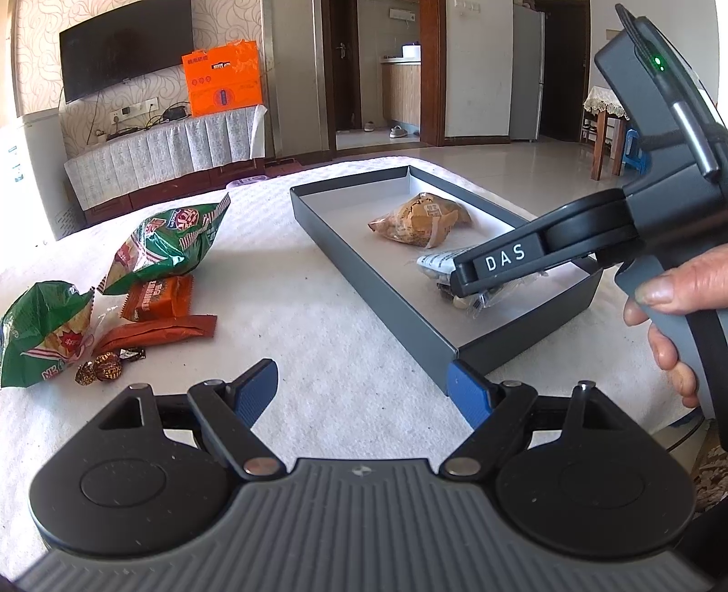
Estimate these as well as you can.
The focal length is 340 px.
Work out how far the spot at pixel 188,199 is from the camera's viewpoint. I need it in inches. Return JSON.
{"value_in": 20.4}

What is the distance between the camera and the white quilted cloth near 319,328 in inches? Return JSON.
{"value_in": 10.1}

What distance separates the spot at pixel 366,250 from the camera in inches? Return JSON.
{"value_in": 13.6}

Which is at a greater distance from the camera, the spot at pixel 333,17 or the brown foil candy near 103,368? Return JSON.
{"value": "spot at pixel 333,17"}

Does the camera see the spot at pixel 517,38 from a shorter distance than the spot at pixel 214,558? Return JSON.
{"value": false}

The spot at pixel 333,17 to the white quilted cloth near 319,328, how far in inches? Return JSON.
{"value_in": 152.5}

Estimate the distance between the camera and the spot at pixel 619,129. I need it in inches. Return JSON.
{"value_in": 86.0}

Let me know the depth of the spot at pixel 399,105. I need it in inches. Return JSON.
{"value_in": 128.3}

